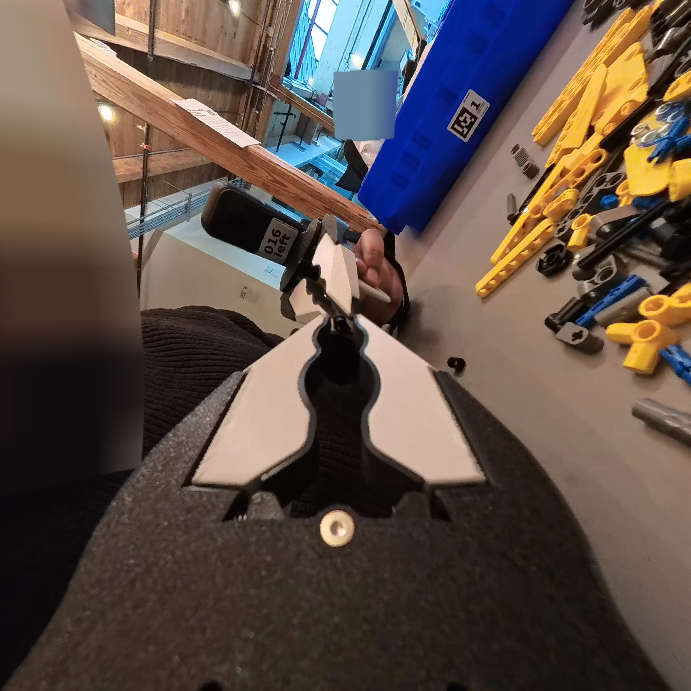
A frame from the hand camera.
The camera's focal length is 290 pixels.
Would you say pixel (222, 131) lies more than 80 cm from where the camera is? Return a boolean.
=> true
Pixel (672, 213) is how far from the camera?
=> approximately 10 cm
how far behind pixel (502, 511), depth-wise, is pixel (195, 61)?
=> approximately 336 cm
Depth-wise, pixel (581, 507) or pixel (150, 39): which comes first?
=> pixel (581, 507)
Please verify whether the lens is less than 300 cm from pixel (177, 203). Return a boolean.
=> false
